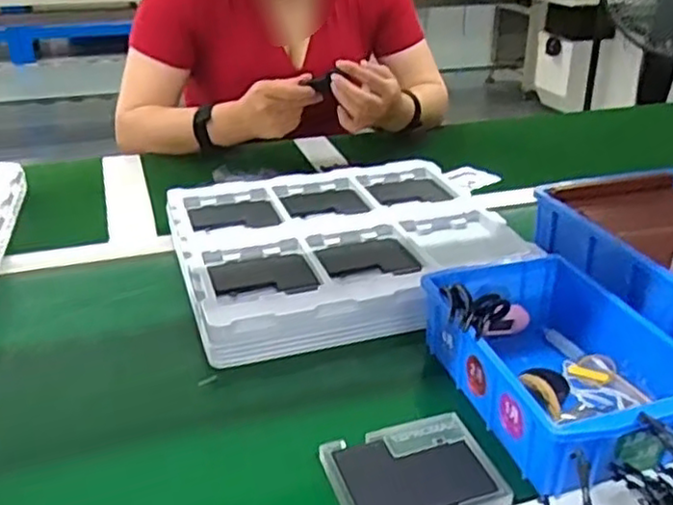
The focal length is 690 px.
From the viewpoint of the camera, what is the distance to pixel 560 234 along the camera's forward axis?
63.8cm

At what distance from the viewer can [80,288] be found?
2.124 feet

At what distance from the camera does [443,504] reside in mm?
423

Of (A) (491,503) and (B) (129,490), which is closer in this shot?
(A) (491,503)

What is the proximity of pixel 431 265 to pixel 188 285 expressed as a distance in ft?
0.73

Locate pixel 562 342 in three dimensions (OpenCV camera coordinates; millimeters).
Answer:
(186, 74, 563)

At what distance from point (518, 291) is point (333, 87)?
0.40 metres

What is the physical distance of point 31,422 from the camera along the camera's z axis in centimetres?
55.3

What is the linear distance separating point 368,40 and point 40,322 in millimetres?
689

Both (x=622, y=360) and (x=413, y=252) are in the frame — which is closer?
(x=622, y=360)

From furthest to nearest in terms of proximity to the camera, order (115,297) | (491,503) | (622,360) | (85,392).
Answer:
(115,297) → (85,392) → (622,360) → (491,503)

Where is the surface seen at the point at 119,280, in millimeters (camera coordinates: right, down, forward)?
(-205, 27, 655)

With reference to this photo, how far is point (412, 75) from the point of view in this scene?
3.656 ft

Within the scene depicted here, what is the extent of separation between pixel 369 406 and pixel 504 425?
0.538 feet

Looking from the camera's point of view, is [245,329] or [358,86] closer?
[245,329]

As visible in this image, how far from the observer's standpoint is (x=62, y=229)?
76.4 cm

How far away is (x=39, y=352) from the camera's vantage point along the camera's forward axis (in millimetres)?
589

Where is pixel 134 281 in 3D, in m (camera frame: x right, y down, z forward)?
(-0.190, 0.028, 0.651)

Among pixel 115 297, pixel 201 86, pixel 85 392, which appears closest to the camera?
pixel 85 392

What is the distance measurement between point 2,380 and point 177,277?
0.557ft

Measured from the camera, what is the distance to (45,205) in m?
0.83

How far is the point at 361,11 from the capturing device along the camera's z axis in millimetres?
1062

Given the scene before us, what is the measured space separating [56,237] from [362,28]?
0.58 meters
